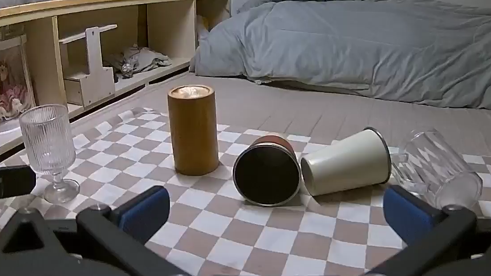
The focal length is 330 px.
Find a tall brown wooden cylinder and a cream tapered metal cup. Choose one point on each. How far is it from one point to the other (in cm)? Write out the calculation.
Tall brown wooden cylinder: pixel (191, 105), depth ≈ 44.9 cm
Cream tapered metal cup: pixel (357, 161), depth ≈ 42.2 cm
Gap across the image ≈ 23.5 cm
Depth gap = 44.9 − 42.2 = 2.7 cm
Straight-line distance = √(gap across the image² + depth gap²) = √(23.5² + 2.7²) = 23.7 cm
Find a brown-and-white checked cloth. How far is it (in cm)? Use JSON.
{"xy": [213, 233], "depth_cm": 35.7}
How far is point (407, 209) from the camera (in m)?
0.106
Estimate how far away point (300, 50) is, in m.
1.159
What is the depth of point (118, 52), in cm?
118.4
